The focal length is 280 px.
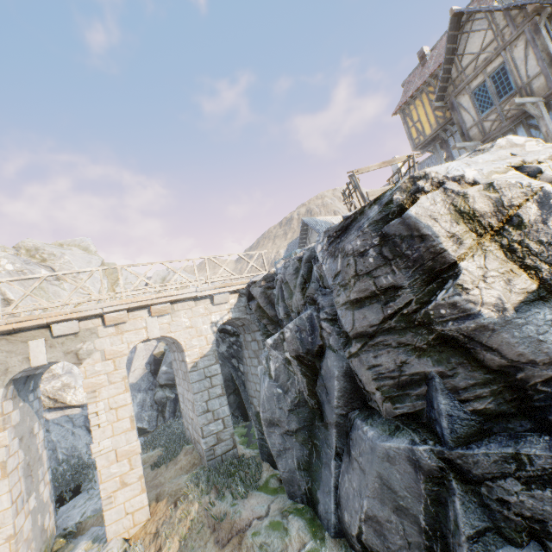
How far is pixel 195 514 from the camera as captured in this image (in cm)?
734

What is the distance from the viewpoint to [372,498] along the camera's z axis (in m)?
5.12

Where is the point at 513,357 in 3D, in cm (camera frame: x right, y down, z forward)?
(345, 118, 400)

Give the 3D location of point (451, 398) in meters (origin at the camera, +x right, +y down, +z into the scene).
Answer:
(2.94, 2.04, 4.62)

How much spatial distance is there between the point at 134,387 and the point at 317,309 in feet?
61.9

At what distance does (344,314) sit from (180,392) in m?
9.57

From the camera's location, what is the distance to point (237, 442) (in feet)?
37.3

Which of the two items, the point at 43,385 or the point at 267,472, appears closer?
the point at 267,472

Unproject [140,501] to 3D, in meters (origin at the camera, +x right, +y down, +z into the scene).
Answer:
(-4.09, 6.79, 8.30)

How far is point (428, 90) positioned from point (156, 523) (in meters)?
24.3

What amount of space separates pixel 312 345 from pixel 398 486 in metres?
3.25

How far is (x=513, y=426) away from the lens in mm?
4195

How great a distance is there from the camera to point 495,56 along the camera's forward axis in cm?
1195

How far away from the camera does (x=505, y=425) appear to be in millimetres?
4254

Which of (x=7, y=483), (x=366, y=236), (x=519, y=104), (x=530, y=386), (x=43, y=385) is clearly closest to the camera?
(x=530, y=386)

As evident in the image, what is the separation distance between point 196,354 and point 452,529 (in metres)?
8.14

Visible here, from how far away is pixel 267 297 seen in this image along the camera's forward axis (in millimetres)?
9977

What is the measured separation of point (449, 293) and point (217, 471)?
28.0 ft

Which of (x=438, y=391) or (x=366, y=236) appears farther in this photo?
(x=366, y=236)

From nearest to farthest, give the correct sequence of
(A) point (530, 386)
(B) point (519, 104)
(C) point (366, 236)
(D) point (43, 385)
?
(A) point (530, 386)
(C) point (366, 236)
(B) point (519, 104)
(D) point (43, 385)

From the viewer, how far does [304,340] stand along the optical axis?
736cm

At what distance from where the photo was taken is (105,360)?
8750 millimetres

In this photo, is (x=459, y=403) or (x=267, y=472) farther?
(x=267, y=472)
